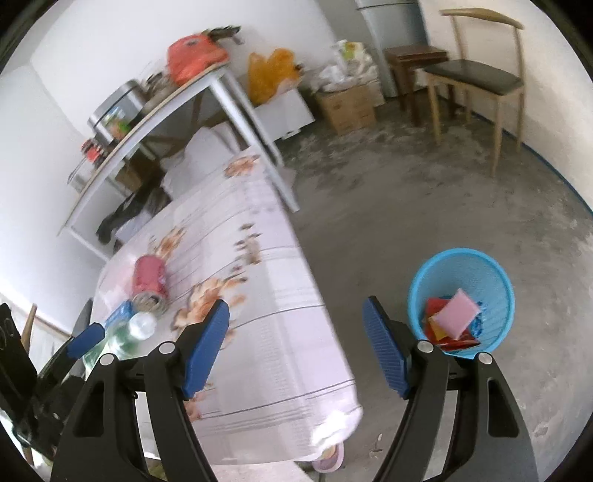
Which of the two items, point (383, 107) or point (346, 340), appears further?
point (383, 107)

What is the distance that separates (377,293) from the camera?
0.681m

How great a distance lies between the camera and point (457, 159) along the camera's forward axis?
809 millimetres

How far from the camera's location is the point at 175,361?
6.7cm

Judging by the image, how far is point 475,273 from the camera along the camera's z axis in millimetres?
420

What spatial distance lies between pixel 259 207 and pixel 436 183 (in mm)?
804

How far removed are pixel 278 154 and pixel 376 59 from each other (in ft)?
3.224

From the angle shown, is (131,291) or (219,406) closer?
(219,406)

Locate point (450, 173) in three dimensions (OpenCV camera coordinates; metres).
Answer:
(0.682, -0.310, 0.788)

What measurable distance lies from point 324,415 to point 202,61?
1078 mm

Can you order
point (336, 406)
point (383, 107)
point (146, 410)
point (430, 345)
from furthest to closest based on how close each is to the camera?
point (383, 107), point (146, 410), point (336, 406), point (430, 345)

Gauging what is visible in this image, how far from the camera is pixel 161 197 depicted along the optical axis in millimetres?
1154

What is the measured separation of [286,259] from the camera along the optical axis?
0.301 meters

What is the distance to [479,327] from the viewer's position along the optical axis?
1.297 ft

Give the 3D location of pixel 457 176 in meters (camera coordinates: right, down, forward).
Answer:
(0.702, -0.295, 0.765)

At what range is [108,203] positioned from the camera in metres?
1.268

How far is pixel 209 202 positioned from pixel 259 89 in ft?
4.307

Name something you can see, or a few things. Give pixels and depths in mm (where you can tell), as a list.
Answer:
- clear plastic bottle [137, 330]
- round blue mesh plastic basket [463, 297]
- crushed red drink can [150, 284]: 297 mm
- pink sponge [457, 313]: 431 mm
- flower-print counter [259, 297]: 259 mm
